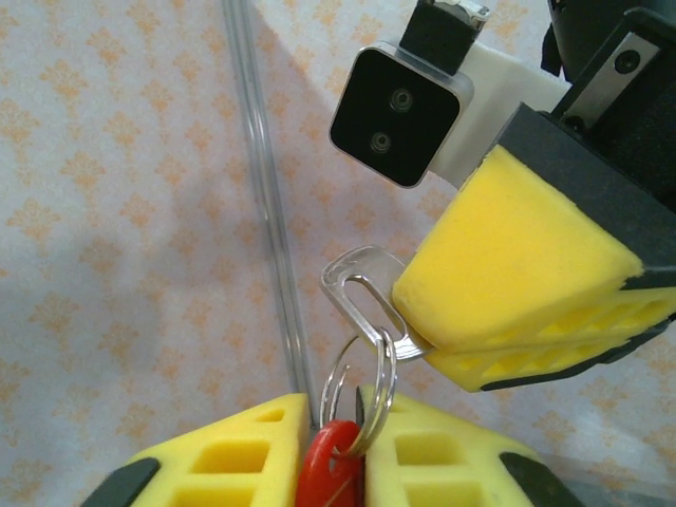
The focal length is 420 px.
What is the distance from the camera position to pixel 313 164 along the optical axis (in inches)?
31.80

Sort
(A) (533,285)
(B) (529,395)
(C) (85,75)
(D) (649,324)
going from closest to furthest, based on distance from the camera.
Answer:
(A) (533,285) → (D) (649,324) → (C) (85,75) → (B) (529,395)

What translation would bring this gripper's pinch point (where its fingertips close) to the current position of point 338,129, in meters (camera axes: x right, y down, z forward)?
(0.001, -0.083, 0.066)

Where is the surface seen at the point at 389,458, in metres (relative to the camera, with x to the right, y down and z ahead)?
(0.009, 0.032, 0.064)

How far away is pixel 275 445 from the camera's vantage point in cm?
6.7

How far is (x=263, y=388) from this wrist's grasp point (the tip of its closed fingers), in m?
0.783

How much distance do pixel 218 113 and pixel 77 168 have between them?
0.292m

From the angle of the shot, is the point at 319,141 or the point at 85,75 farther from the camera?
the point at 319,141

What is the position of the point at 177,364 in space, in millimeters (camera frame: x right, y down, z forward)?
(-254, 181, 678)

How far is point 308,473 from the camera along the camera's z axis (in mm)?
68

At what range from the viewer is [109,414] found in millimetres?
580

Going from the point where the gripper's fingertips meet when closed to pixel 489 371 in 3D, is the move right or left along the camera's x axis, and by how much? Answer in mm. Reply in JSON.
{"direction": "right", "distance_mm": 32}

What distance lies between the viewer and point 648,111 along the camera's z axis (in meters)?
0.110

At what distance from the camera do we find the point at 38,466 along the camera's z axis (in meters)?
0.505

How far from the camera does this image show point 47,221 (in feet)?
1.768

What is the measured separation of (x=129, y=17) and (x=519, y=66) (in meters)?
0.711

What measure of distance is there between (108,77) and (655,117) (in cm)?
70.2

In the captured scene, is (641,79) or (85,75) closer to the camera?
(641,79)

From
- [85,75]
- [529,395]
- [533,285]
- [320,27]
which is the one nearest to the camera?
[533,285]

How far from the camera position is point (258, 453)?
73 millimetres

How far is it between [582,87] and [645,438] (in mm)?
661

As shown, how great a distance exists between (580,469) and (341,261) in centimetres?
73.6

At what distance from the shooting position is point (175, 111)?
711mm

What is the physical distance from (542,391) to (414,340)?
0.679 m

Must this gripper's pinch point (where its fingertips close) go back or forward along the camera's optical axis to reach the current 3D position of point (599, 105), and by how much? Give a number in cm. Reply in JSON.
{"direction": "forward", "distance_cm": 2.4}

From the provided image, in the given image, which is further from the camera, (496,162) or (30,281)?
(30,281)

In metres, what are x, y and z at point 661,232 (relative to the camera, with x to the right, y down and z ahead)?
(0.065, -0.004, 0.081)
